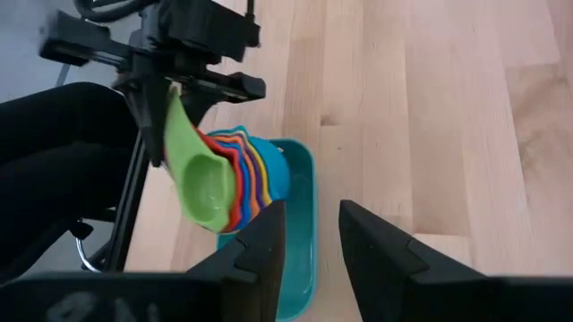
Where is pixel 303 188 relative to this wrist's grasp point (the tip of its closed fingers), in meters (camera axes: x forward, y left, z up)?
(0.209, -0.011, -0.014)

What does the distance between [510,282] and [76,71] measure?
7.642 feet

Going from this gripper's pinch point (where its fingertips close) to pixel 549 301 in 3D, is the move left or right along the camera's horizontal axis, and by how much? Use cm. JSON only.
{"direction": "right", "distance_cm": 2.2}

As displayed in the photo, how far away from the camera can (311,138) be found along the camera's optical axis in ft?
1.126

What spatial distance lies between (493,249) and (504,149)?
0.096m

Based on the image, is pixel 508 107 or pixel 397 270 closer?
pixel 397 270

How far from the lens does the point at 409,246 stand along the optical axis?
67mm

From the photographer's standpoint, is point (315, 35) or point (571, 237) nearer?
point (571, 237)

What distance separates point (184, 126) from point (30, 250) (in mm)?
750

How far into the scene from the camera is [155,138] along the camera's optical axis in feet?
0.798

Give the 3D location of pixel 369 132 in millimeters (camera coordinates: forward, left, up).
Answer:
(324, -95, 29)

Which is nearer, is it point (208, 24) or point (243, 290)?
point (243, 290)

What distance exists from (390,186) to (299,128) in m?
0.124

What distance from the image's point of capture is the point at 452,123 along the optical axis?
30.1 cm

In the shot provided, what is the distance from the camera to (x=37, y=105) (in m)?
0.730

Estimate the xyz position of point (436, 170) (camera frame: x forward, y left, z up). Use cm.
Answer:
(29.1, -15.3, -1.2)

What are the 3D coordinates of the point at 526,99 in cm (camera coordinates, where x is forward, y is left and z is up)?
(28.8, -24.3, 5.9)

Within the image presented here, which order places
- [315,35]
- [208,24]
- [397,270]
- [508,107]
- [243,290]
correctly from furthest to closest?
[315,35]
[508,107]
[208,24]
[397,270]
[243,290]

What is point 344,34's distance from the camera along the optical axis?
14.79 inches

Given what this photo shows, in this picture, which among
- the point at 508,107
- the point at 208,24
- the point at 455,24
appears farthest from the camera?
the point at 455,24

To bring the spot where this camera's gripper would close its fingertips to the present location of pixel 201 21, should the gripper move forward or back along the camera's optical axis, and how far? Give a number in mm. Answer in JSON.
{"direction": "forward", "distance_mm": 100}

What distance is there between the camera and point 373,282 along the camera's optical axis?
0.073 metres

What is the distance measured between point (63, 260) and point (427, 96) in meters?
1.425

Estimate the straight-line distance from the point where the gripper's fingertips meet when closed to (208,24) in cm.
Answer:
16.9

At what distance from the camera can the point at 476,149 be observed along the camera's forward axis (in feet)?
0.940

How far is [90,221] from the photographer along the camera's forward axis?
1027 millimetres

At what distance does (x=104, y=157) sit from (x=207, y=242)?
1.819 feet
